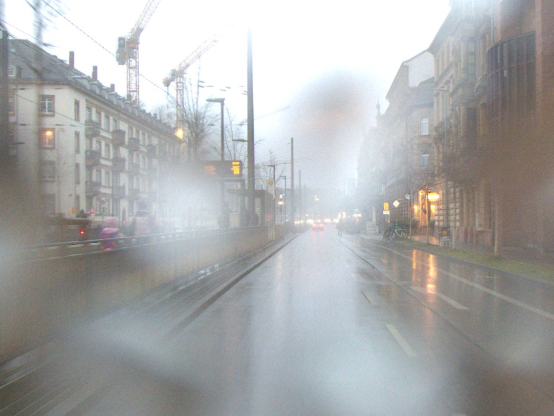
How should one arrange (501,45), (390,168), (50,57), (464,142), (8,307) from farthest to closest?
(390,168) → (464,142) → (501,45) → (50,57) → (8,307)

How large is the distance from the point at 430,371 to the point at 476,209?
4406cm

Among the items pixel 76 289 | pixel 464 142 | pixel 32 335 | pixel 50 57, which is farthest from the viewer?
pixel 464 142

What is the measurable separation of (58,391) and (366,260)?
65136 millimetres

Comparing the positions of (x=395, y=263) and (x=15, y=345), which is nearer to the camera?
(x=15, y=345)

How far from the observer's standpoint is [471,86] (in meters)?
49.2

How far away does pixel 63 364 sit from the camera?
24.1ft

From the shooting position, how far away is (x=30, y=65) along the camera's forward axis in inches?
380

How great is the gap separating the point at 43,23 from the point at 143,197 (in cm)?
668

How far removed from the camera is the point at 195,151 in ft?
71.2

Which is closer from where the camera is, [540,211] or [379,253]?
[540,211]

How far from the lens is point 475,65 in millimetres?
49381

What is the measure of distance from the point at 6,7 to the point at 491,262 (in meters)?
25.3

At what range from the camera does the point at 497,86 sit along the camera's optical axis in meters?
39.0

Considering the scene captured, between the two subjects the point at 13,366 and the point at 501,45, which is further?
the point at 501,45

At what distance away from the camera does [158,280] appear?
1277 centimetres

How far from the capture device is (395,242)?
70.5 m

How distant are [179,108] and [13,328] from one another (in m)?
15.5

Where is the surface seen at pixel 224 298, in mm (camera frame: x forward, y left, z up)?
(15817, 1044, -1697)

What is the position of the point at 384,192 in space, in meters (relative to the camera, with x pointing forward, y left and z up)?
(72.37, -9.83, 1.34)

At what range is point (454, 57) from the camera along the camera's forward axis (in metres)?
52.9

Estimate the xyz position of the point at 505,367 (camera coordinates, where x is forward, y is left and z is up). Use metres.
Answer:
(8.50, -2.47, -1.64)

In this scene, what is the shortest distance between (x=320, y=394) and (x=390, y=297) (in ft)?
211
